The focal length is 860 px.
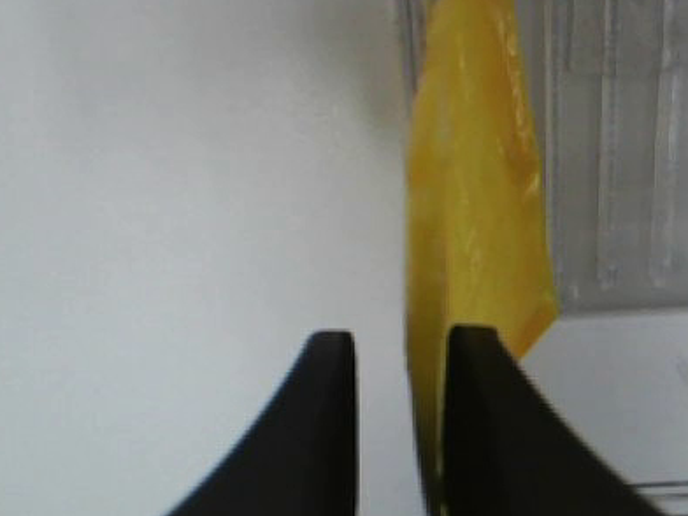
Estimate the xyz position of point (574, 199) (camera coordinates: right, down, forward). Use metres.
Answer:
(0.047, -0.012, 0.175)

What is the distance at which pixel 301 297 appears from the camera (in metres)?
0.192

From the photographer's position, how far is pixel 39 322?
0.653 feet

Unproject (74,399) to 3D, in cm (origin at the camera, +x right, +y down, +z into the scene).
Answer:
(-6.2, 3.2, 20.9)

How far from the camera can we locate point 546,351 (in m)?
0.194

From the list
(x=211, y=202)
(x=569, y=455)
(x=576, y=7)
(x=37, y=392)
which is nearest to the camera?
(x=569, y=455)

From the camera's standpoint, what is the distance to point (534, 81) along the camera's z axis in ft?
0.534

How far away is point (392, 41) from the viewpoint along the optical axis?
0.530 feet

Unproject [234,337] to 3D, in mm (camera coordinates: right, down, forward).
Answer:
(-24, 17, 198)

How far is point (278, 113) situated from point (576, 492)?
10.9 centimetres

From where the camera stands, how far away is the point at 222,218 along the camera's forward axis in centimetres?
18.3

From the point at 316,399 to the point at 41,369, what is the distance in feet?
0.413

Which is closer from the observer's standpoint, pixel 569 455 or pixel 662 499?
pixel 569 455

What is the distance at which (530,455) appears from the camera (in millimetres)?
86

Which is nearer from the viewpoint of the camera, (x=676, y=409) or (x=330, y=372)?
(x=330, y=372)

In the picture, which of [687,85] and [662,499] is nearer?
[687,85]

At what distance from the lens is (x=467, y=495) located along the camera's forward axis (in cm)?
9.9

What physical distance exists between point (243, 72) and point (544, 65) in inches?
2.30

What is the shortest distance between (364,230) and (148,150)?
0.047m

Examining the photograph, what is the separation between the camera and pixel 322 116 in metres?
0.170

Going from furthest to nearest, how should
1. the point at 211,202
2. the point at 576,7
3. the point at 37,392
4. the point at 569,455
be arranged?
the point at 37,392, the point at 211,202, the point at 576,7, the point at 569,455

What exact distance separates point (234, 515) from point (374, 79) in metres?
0.105

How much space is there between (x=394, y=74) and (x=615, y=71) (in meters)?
0.043
